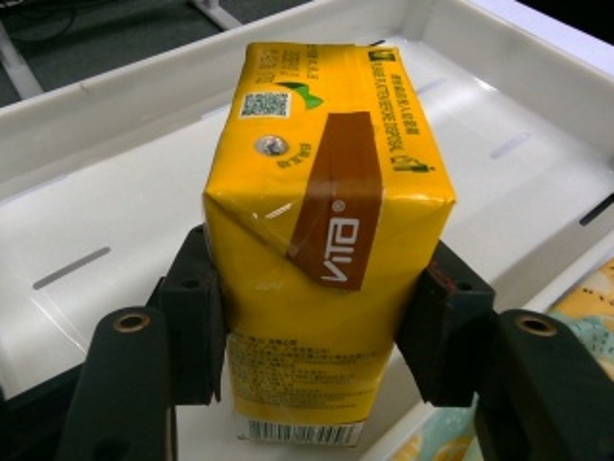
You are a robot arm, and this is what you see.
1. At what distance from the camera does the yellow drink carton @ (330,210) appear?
69 millimeters
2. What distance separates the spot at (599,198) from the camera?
230 millimeters
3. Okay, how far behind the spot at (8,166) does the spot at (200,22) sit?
1445 millimeters
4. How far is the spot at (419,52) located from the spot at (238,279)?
270 millimeters
